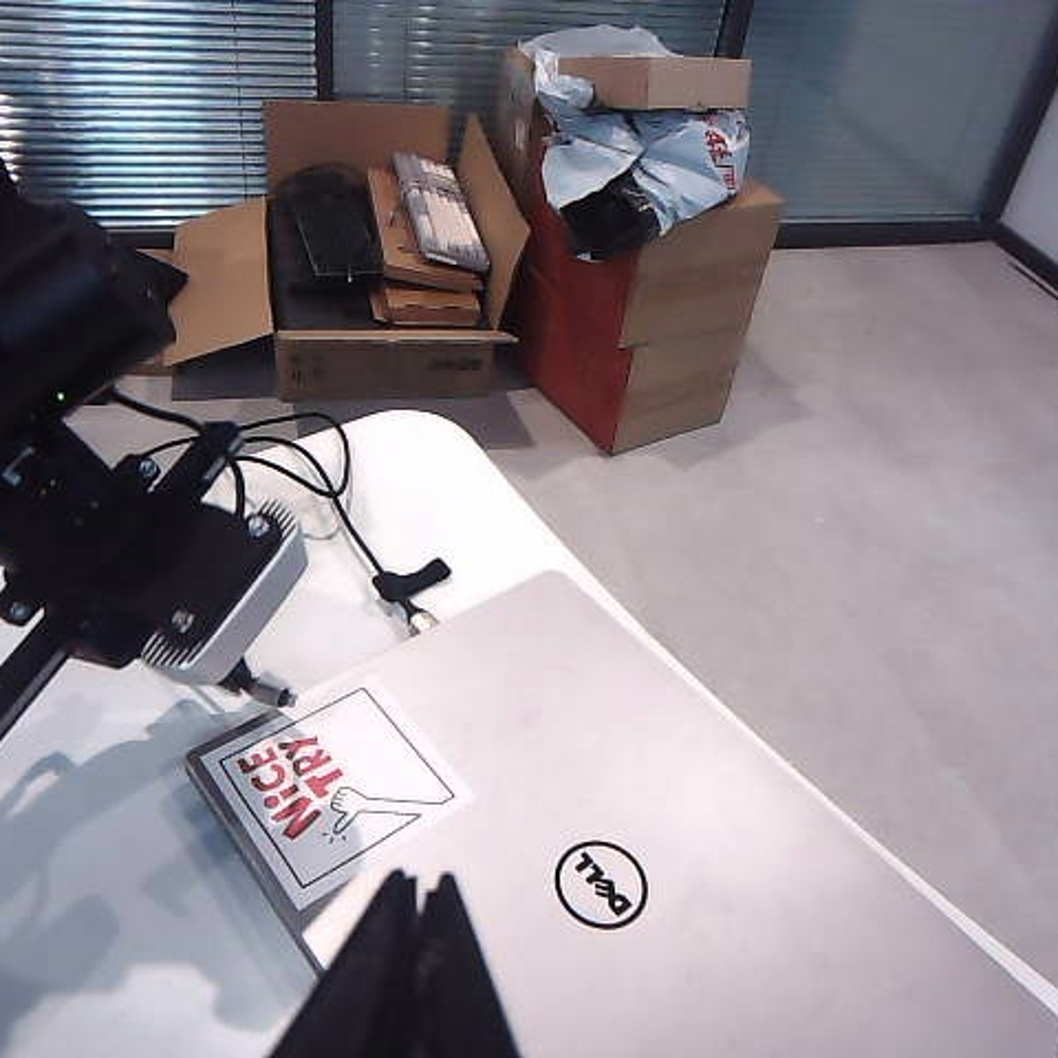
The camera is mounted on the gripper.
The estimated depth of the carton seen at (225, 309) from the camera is 74.6 inches.
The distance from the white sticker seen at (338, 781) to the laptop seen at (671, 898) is 6.1 inches.
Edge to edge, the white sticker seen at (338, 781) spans 3.4 inches.
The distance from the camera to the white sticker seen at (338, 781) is 17.9 inches.
